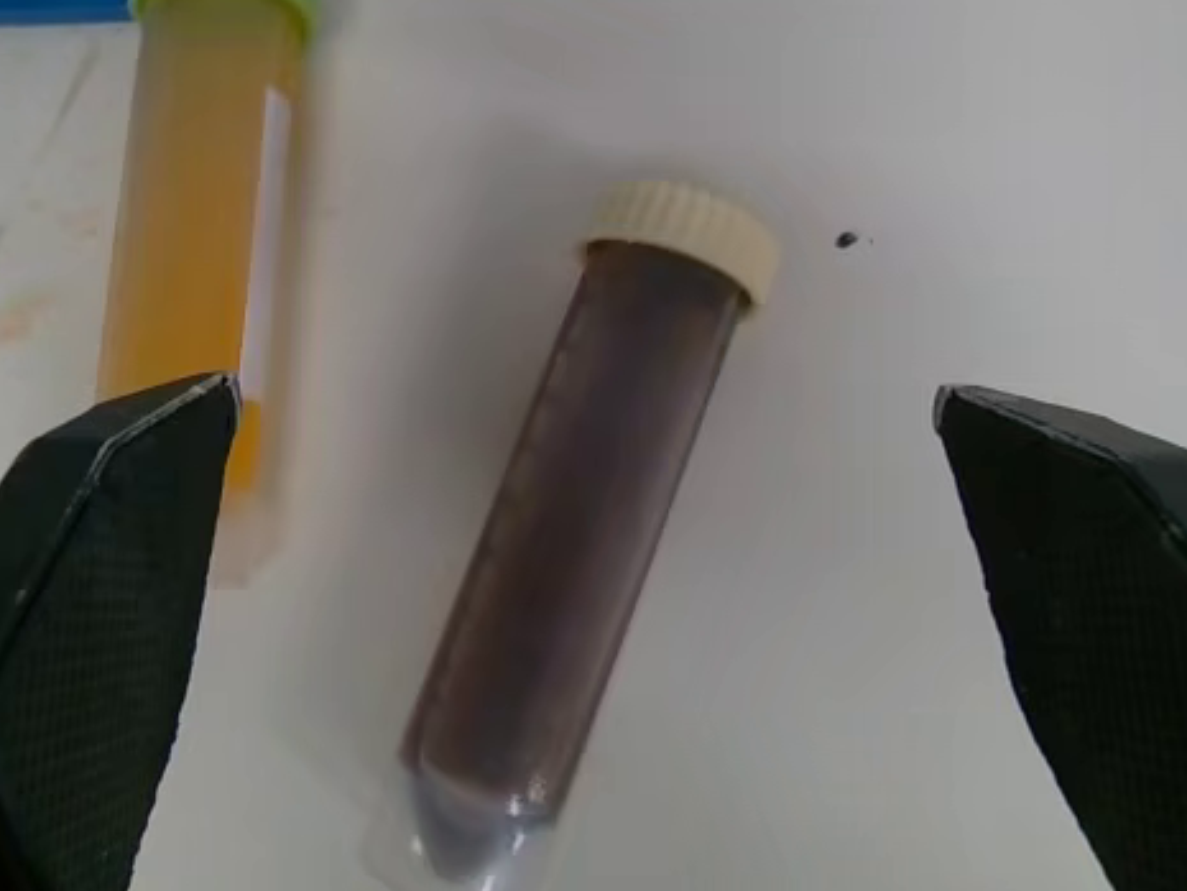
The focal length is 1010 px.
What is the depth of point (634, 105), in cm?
21.2
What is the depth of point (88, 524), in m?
0.067
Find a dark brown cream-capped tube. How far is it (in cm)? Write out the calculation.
Location: (677, 261)
Edges: (488, 520), (645, 580)
Apparent size = sqrt((645 - 488)^2 + (580 - 520)^2) = 168 px
True size: about 2.8 cm
Distance = focal length * true size / apparent size = 1010 * 2.8 / 168 = 16.8 cm
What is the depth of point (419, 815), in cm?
17.1
